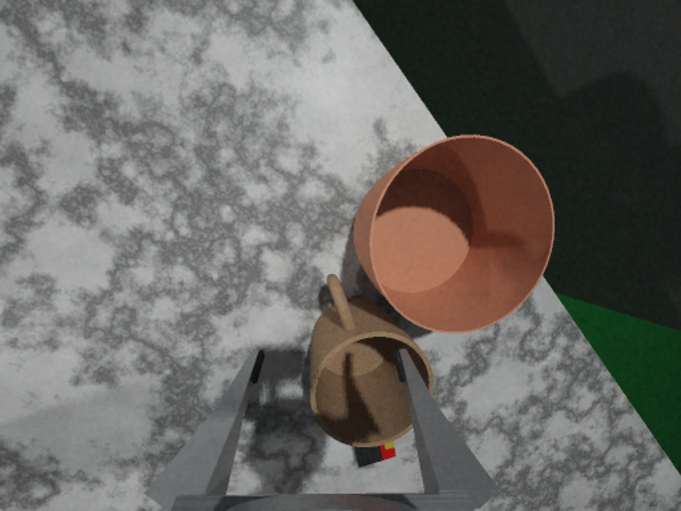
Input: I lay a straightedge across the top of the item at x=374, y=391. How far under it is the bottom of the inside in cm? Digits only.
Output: 7.9
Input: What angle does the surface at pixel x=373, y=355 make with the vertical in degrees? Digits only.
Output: 90
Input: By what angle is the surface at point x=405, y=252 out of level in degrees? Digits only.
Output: 0
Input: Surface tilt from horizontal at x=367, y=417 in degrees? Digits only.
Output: 89
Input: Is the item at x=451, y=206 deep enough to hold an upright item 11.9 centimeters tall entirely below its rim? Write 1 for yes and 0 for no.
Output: 0
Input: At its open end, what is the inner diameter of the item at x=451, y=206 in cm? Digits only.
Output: 13.4
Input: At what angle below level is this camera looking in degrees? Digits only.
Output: 78
